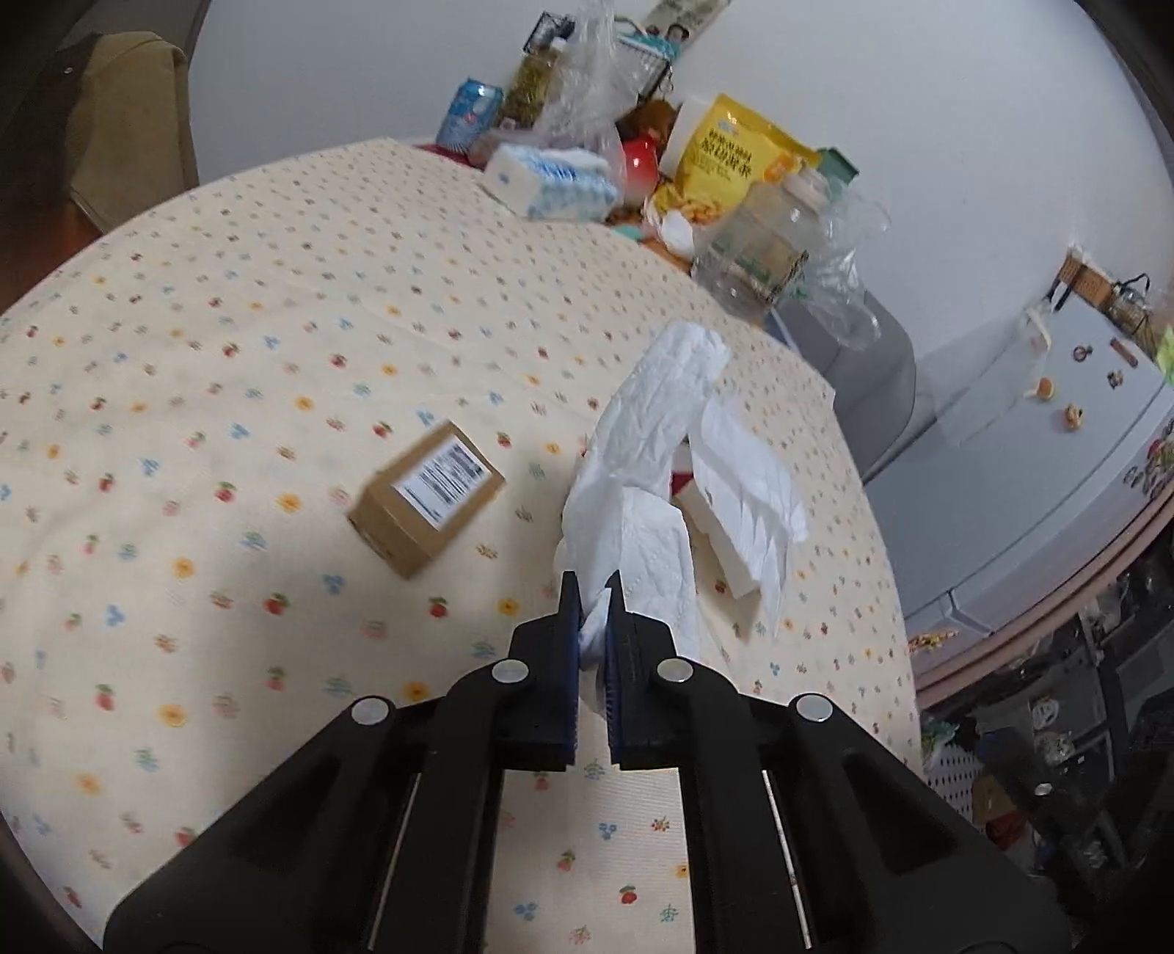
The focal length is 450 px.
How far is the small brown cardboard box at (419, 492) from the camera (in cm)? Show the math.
Physical size ≈ 3.1 cm
Endpoints: (390, 463), (459, 532)
Size in the image = √((459 − 390)² + (532 − 463)²) = 98 px
Depth = focal length × physical size ÷ size in the image = 450 × 3.1 ÷ 98 = 14.2 cm
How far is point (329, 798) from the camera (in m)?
0.04
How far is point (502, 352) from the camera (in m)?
0.25
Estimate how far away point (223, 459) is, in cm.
13.0
